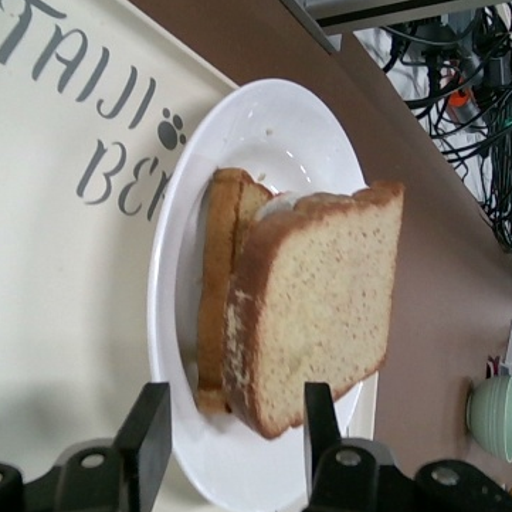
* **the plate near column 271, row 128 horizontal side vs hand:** right
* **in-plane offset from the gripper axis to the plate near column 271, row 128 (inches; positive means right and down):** 0.4, -3.6
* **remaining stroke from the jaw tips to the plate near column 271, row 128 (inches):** 5.6
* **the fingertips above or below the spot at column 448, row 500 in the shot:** above
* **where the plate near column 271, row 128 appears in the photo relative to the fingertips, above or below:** above
